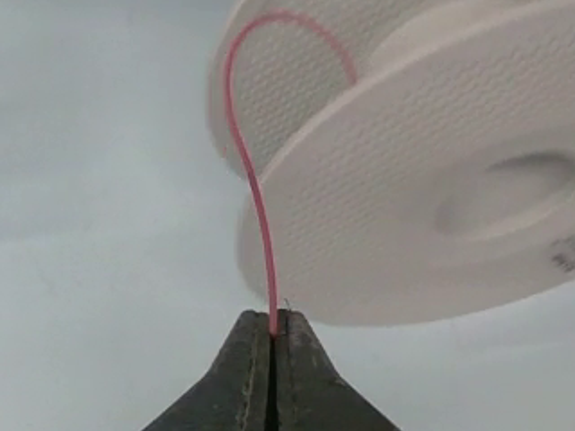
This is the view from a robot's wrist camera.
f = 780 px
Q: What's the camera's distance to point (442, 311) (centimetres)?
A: It's roughly 33.9 cm from the lens.
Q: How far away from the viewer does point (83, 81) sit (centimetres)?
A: It's 49.1 cm away.
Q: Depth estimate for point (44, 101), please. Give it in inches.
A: Maybe 18.8 in.
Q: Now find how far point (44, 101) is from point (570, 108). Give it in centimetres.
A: I get 34.1 cm.
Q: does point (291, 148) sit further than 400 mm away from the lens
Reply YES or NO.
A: NO
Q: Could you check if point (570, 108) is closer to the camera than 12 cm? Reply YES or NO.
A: NO
